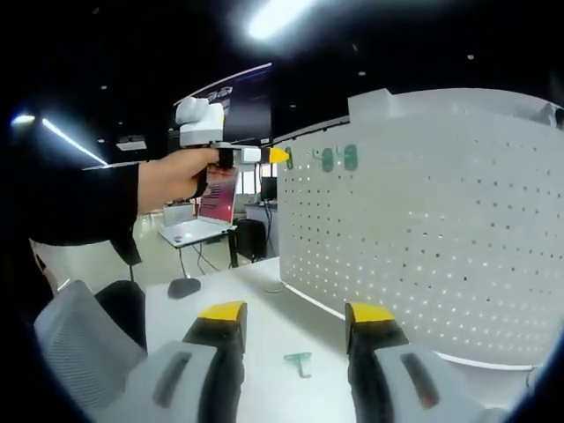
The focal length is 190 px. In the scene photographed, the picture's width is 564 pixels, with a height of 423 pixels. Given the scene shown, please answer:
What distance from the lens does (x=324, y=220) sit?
354mm

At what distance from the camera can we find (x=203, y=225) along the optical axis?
767 millimetres

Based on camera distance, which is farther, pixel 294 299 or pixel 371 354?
pixel 294 299

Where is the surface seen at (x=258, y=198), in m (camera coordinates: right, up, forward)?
(-0.602, 0.305, 3.228)

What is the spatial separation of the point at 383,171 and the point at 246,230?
2.501 metres

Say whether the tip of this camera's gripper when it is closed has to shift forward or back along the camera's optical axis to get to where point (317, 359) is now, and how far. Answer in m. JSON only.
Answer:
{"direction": "forward", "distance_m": 0.107}

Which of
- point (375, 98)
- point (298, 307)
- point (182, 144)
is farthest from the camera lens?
point (375, 98)

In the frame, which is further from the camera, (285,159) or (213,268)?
(213,268)

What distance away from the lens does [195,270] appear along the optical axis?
2.224m

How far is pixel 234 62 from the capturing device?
177.6 cm

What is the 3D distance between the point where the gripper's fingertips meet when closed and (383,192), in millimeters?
200

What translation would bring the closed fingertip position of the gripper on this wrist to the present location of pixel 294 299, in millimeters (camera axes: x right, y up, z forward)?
(-7, -146, 294)

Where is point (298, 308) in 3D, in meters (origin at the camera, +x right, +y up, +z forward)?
(0.012, -0.209, 0.384)

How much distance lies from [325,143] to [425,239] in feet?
0.786

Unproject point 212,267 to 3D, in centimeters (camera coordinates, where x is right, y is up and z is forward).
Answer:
(-111.1, -71.2, 235.3)

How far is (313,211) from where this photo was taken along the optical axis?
0.376 meters

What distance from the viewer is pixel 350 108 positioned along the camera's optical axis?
8.756ft

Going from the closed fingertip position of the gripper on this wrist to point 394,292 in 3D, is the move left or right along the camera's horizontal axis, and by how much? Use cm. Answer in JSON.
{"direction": "right", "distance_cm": 15.2}

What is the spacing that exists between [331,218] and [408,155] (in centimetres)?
17.8

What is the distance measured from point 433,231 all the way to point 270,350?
314mm

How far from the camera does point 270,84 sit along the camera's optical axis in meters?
0.559

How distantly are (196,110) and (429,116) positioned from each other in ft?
1.039

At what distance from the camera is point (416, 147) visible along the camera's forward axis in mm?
205

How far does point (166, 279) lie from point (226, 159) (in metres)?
2.423

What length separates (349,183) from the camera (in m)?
0.303

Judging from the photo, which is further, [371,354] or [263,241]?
[263,241]

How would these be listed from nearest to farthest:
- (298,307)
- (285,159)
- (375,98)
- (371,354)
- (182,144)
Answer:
(371,354)
(182,144)
(285,159)
(298,307)
(375,98)
